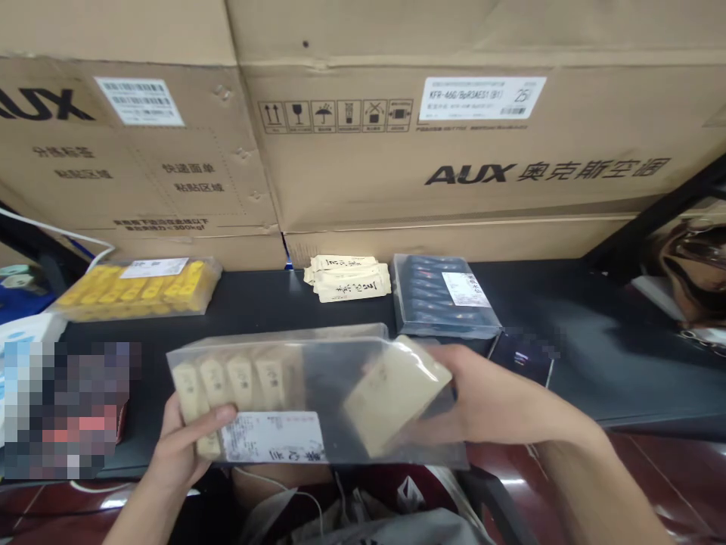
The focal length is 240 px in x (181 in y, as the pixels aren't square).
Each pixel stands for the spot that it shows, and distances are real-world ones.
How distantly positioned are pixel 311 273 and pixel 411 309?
21.2 cm

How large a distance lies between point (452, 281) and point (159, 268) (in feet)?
1.79

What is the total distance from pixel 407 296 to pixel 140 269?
1.621ft

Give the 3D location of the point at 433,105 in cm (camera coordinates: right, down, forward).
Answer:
(8.3, -26.5, 29.5)

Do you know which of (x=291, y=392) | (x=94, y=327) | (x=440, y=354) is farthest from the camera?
(x=94, y=327)

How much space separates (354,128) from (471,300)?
37.1cm

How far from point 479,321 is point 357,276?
0.714 ft

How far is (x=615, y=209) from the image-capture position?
509 mm

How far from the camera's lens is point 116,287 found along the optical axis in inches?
14.96

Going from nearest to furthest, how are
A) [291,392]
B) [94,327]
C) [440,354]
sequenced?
[440,354]
[291,392]
[94,327]

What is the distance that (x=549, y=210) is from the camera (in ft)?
1.57

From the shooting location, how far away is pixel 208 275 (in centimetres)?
43.2

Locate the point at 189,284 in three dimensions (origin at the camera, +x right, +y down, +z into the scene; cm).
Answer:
(-30.5, 2.7, 39.4)

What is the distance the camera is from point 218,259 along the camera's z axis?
0.47 meters

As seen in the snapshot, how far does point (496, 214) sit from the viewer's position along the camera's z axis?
462mm

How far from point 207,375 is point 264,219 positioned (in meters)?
0.31

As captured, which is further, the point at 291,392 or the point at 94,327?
the point at 94,327

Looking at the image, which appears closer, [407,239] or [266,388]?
[266,388]

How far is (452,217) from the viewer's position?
45.3cm

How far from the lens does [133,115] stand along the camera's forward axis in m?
0.25

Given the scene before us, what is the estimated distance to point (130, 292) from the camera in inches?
14.64

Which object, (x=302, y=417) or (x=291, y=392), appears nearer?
(x=302, y=417)

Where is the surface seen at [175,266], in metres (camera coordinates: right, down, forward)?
(-0.355, -0.014, 0.423)
